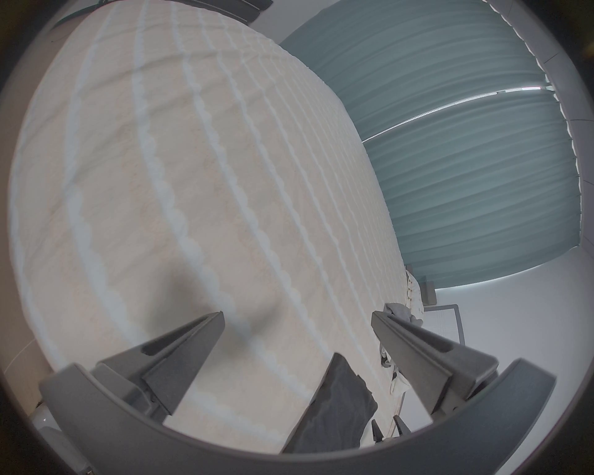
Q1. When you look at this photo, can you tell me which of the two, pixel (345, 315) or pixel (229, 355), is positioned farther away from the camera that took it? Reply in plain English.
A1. Pixel (345, 315) is more distant.

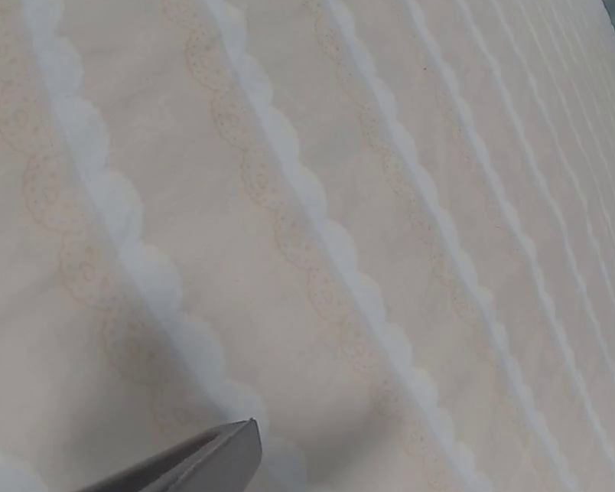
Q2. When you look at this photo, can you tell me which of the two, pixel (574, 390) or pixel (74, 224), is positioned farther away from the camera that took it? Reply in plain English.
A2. Pixel (574, 390) is more distant.

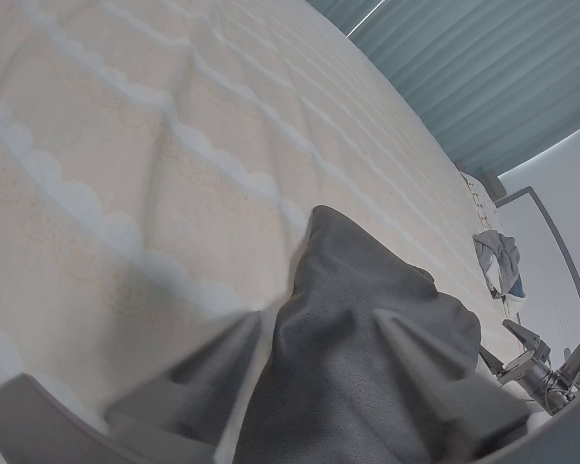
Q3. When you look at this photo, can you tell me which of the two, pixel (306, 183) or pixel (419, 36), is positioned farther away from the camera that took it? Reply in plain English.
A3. Pixel (419, 36) is more distant.

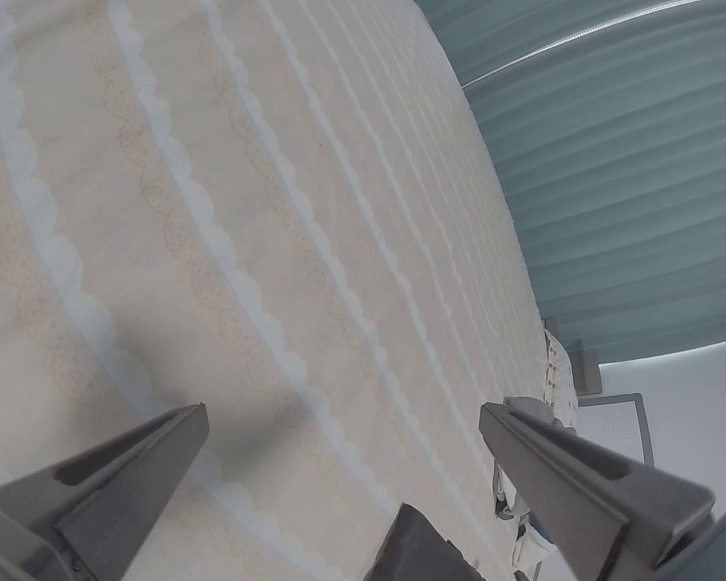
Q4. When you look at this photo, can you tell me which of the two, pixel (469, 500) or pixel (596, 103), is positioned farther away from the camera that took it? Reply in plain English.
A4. Pixel (596, 103) is more distant.

